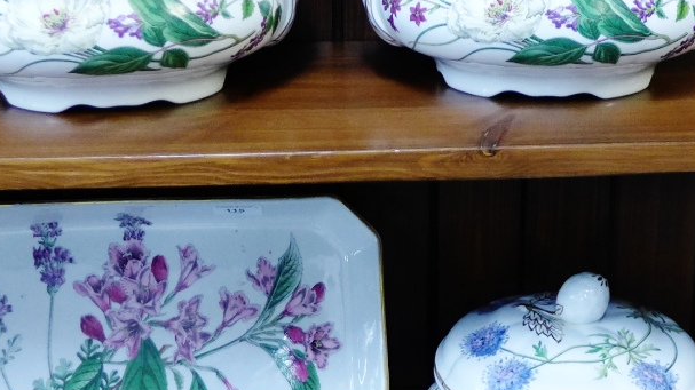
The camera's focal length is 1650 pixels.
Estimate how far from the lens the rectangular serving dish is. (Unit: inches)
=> 49.2
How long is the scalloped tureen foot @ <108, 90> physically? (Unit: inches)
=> 5.6
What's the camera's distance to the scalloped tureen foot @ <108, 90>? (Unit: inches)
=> 42.0
